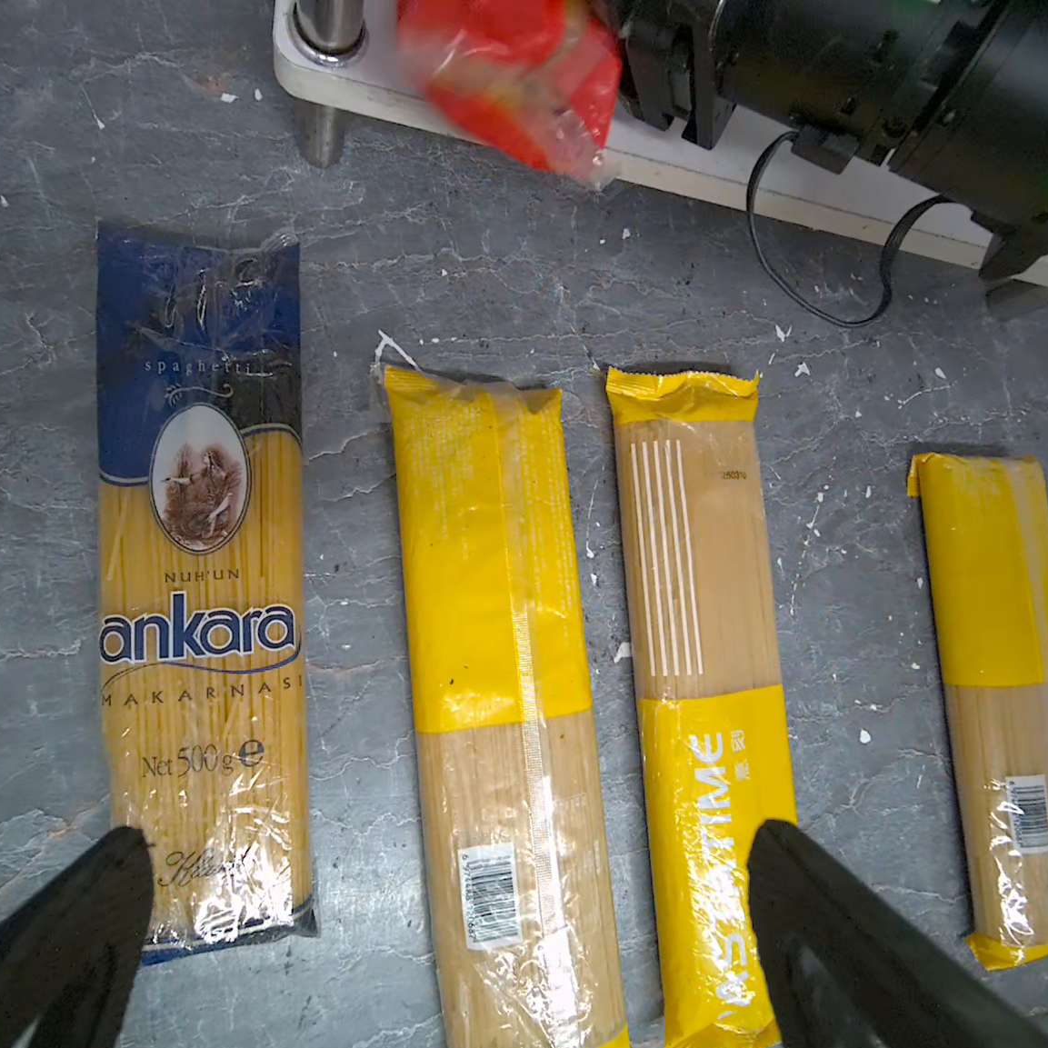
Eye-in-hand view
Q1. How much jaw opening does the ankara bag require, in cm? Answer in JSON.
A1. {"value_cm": 7.6}

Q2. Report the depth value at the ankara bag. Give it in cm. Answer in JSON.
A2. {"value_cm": 23.9}

